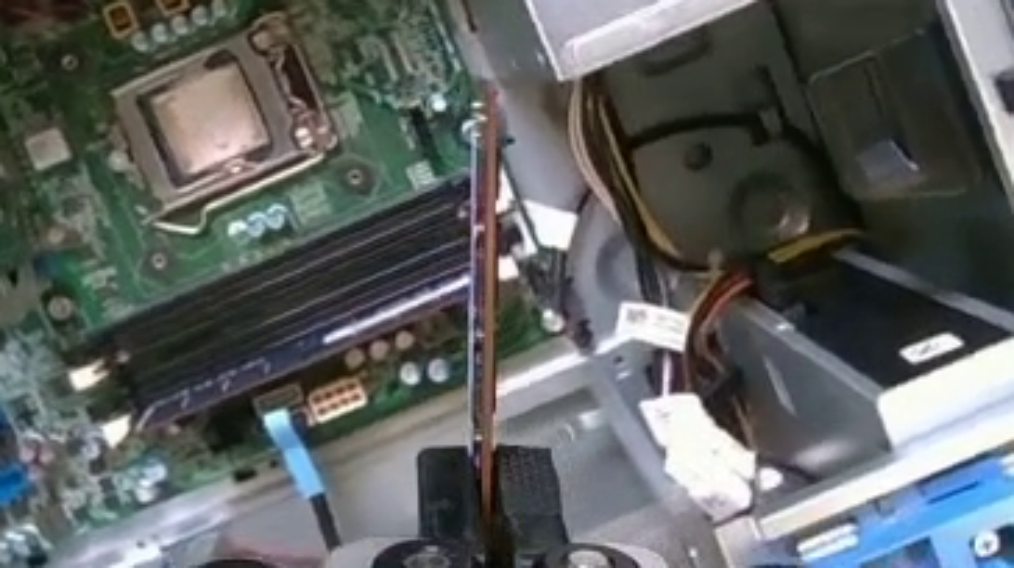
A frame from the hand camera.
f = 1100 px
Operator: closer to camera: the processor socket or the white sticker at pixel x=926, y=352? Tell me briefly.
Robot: Pretty sure it's the white sticker.
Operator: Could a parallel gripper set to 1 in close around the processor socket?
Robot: no
